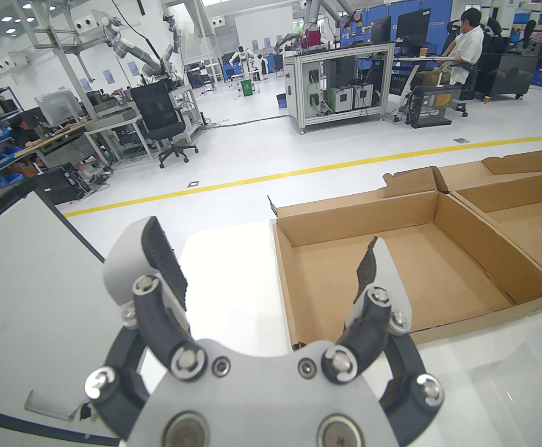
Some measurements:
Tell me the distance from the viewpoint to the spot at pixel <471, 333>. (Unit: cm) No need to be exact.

It's 23 cm away.

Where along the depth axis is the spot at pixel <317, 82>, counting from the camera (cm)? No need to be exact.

Looks like 271 cm.

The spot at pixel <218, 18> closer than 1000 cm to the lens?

Yes.

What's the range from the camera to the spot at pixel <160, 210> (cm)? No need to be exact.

That's 207 cm.

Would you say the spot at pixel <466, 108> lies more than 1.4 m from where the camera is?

Yes.

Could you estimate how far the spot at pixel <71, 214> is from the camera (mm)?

Close to 2395 mm.

